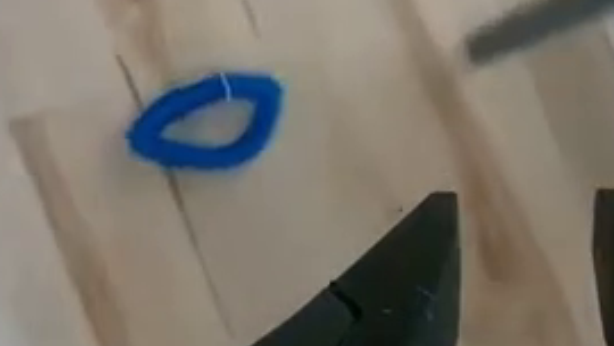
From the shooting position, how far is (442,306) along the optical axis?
8.6 centimetres

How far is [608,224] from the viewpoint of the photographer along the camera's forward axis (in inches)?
3.57

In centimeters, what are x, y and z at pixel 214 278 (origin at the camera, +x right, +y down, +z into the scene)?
(-3.4, 4.1, 31.5)

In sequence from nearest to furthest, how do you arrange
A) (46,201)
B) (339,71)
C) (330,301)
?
(330,301)
(46,201)
(339,71)

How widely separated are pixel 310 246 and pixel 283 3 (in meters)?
0.106

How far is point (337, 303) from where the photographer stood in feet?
0.245

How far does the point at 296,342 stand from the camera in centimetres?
6.8

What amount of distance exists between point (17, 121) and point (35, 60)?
2.4cm

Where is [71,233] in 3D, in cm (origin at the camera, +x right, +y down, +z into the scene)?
(-8.5, 2.2, 30.6)

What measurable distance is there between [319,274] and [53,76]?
130mm

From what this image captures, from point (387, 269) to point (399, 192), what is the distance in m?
0.256

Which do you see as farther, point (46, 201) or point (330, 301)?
point (46, 201)

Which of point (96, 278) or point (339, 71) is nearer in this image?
point (96, 278)

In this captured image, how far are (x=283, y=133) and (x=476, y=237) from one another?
0.331ft

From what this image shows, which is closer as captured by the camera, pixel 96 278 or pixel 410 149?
pixel 96 278

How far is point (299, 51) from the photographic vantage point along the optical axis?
0.330 m

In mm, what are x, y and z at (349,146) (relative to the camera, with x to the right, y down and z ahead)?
(19, -12, 332)

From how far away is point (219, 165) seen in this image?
0.312m

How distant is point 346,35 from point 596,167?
14.4cm

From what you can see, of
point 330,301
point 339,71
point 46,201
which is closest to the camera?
point 330,301

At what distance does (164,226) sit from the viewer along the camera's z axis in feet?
1.025

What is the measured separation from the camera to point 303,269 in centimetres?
32.3

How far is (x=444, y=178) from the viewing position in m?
0.341
